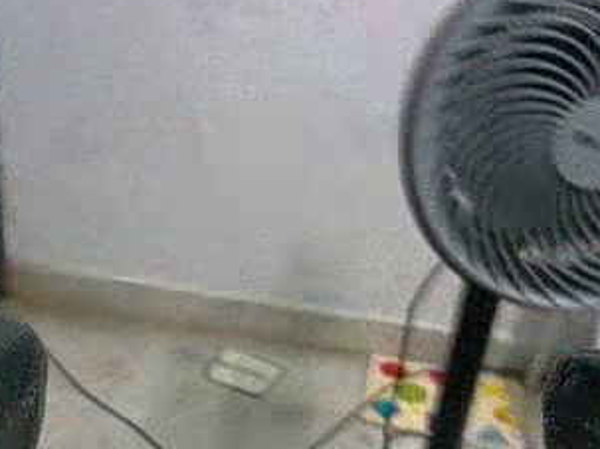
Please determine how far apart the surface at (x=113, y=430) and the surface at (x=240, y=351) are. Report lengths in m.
0.295 m
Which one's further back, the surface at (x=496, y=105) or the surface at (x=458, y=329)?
the surface at (x=458, y=329)
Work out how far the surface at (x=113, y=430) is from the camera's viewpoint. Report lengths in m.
1.185 m
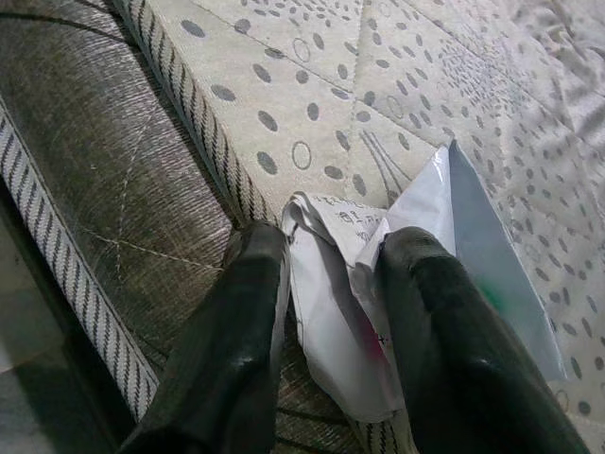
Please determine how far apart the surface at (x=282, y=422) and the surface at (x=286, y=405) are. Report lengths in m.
0.005 m
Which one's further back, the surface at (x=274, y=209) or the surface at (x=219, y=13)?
the surface at (x=219, y=13)
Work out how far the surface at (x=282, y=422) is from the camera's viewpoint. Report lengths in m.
0.096 m
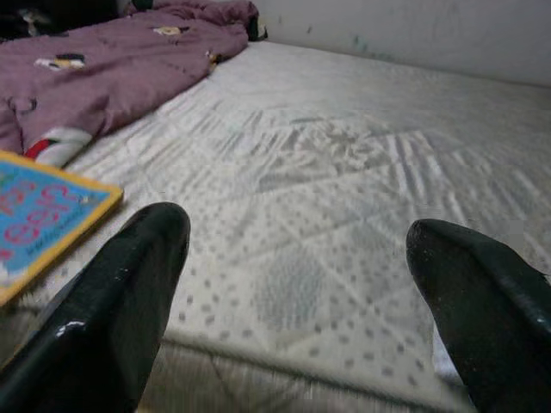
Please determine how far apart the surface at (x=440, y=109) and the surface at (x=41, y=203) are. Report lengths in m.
0.867 m
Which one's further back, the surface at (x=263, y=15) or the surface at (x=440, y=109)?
the surface at (x=263, y=15)
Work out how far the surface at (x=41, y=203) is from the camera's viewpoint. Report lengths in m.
0.356 m
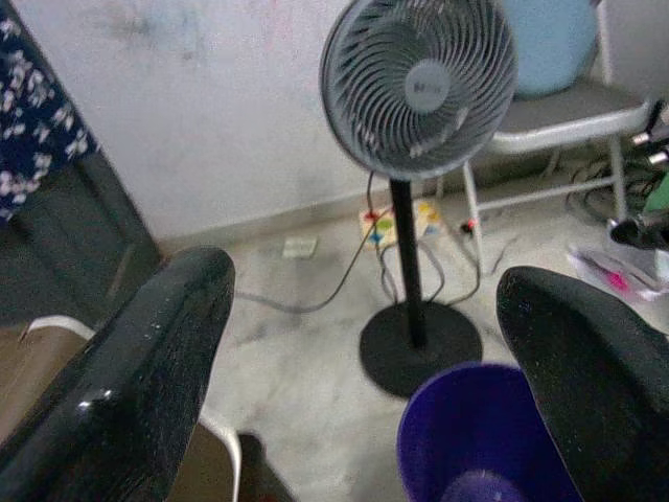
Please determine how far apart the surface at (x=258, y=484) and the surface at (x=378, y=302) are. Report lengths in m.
0.730 m
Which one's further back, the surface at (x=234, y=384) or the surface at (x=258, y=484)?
the surface at (x=234, y=384)
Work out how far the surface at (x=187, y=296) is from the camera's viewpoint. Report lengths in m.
0.073 m
